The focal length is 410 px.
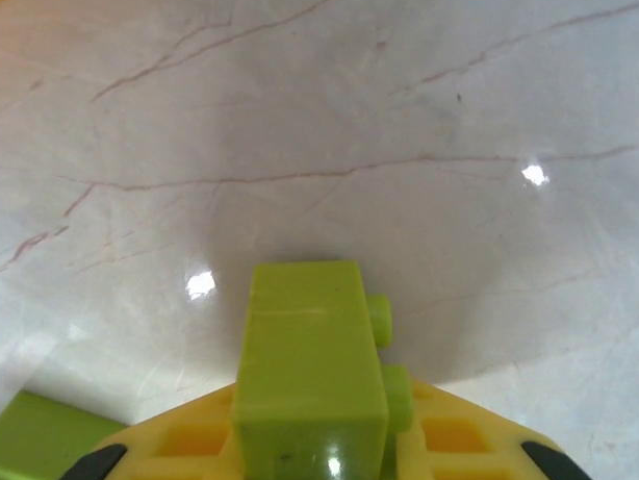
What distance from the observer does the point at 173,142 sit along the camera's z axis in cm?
6.7

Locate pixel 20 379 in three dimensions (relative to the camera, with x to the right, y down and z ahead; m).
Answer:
(-0.076, 0.036, 0.102)

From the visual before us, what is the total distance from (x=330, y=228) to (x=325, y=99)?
0.023 metres

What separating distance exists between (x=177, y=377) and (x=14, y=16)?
0.254 ft

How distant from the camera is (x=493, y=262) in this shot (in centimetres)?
7.7

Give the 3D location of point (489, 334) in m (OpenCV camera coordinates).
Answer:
(0.036, 0.020, 0.086)

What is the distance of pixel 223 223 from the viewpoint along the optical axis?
7.5 centimetres

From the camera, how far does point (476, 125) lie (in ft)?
0.209

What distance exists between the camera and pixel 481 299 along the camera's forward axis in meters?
0.081

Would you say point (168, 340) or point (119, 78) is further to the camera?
point (168, 340)

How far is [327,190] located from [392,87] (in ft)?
0.064

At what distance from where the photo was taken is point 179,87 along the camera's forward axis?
6.3cm

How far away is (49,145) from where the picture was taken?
0.225ft

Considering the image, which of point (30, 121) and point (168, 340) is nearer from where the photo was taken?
point (30, 121)

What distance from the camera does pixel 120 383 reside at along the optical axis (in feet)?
0.330

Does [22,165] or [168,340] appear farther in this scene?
[168,340]

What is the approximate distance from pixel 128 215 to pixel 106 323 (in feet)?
0.098

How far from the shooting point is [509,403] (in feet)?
0.319

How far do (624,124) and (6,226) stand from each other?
10.9 cm

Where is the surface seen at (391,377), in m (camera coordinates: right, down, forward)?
(0.012, 0.022, 0.065)

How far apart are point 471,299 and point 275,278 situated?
0.039 m
